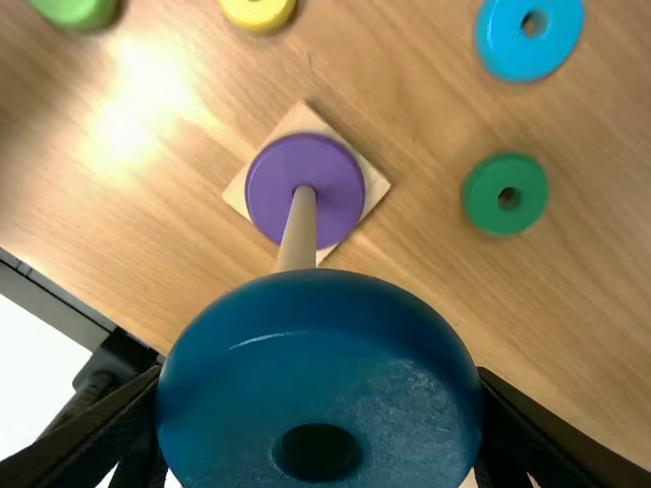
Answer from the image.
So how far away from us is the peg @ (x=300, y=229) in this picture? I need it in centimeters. 17.7 cm
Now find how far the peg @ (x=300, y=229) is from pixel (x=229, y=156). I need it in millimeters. 130 mm
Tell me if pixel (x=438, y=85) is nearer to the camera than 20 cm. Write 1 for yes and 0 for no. 0
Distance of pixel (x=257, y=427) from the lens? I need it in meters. 0.074 m
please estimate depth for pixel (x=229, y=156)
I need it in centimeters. 28.1 cm
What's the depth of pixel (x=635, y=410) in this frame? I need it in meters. 0.359 m
